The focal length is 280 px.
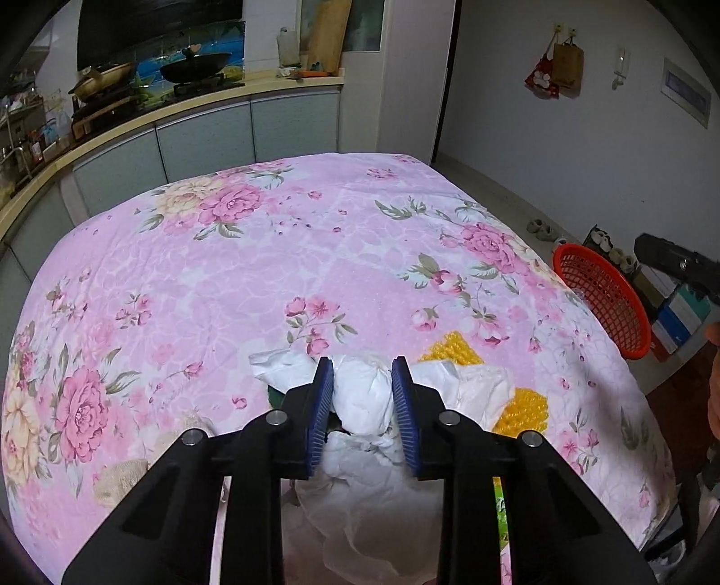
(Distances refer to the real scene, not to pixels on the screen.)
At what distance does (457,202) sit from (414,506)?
339mm

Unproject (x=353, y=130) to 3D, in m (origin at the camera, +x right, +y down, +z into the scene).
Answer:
(-0.022, -0.689, 0.984)

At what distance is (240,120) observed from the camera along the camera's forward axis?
80.1cm

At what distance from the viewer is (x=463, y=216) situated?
0.305 metres

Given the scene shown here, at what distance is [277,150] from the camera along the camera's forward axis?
3.226 feet

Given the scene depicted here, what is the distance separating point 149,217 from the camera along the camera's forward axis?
0.261m

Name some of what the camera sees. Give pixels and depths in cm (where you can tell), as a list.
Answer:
- beige wad (118,479)
- pink flowered cloth (279,252): 24.1 cm

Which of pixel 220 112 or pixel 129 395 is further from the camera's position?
pixel 220 112

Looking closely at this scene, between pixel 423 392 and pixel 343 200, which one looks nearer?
pixel 423 392

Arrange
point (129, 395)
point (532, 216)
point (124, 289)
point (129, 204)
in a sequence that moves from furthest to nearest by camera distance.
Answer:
point (532, 216), point (129, 204), point (124, 289), point (129, 395)

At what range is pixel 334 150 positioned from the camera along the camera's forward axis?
3.695 ft

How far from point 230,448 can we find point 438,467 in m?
0.057

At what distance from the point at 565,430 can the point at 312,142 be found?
1.231 metres

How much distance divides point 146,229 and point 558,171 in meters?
2.172

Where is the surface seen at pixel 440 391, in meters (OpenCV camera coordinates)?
(0.038, 0.043, 0.120)

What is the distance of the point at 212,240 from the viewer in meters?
0.245

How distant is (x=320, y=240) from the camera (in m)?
0.255

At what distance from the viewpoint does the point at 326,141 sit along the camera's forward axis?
42.20 inches
